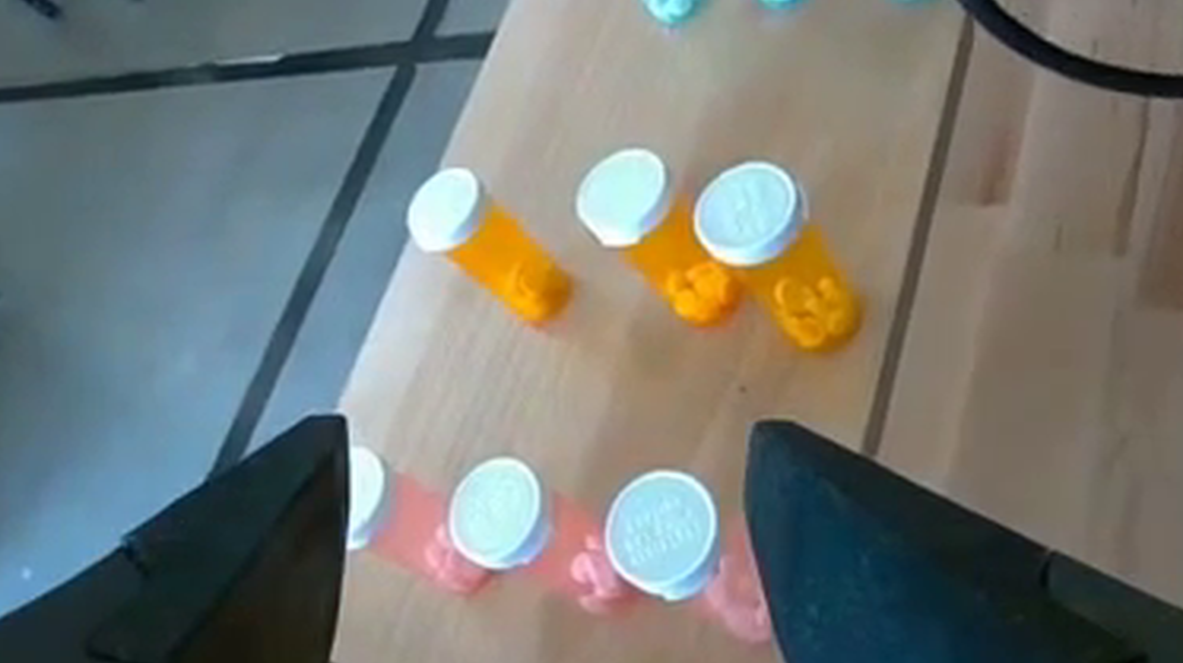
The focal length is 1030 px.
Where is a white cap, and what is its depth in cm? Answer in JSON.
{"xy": [753, 214], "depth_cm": 25.3}
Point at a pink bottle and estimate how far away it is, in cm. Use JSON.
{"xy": [524, 534], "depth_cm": 24.5}
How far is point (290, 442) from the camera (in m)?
0.096
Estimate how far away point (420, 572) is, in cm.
30.8
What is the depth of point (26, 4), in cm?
401.0
